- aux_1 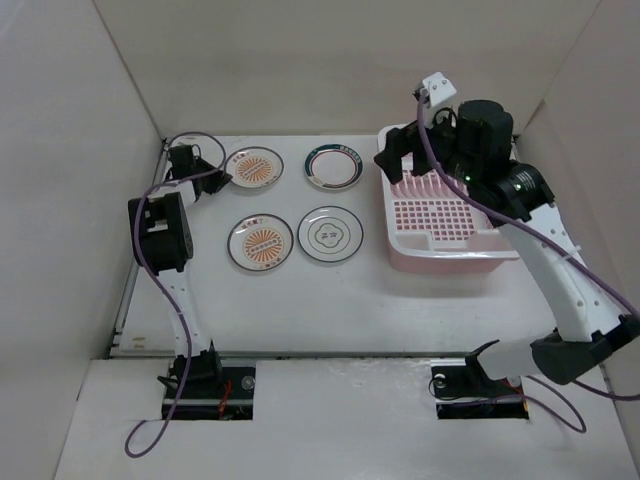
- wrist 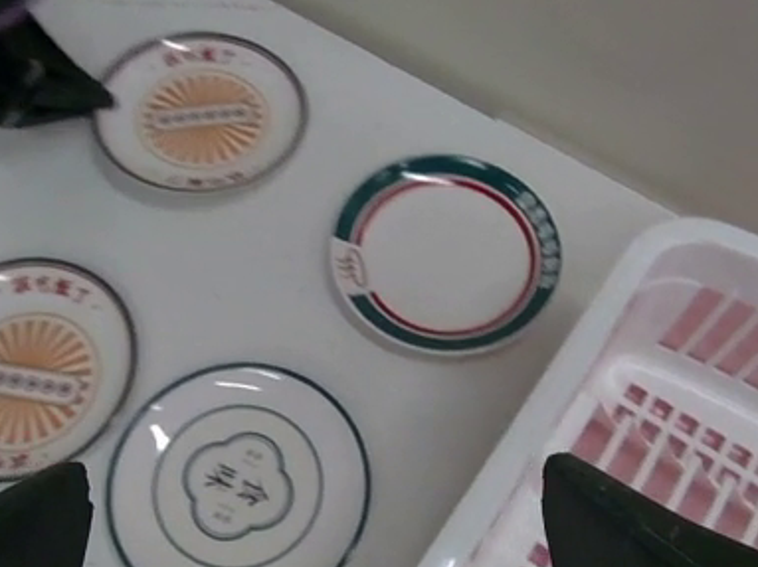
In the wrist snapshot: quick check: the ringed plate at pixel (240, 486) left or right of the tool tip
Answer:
Left
